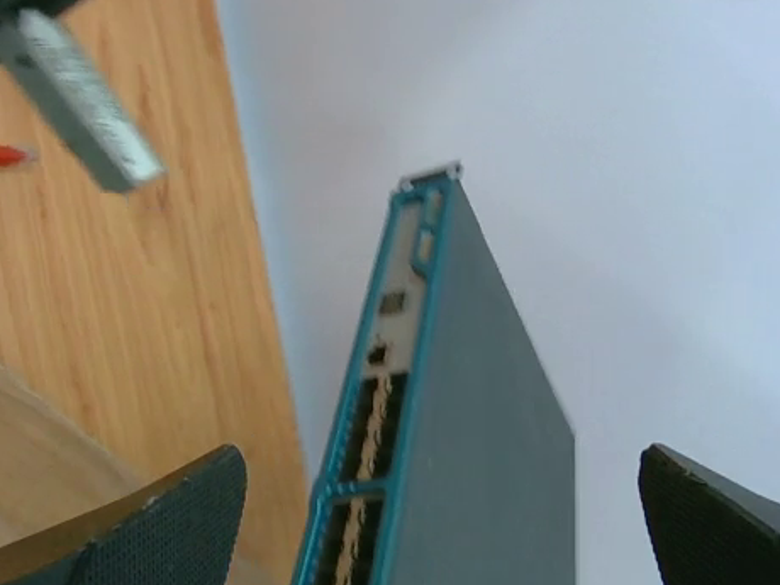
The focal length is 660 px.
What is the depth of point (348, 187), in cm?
70.4
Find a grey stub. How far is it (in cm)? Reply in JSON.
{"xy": [31, 46], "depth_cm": 11.8}
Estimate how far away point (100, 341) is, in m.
0.506
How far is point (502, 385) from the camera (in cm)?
40.8
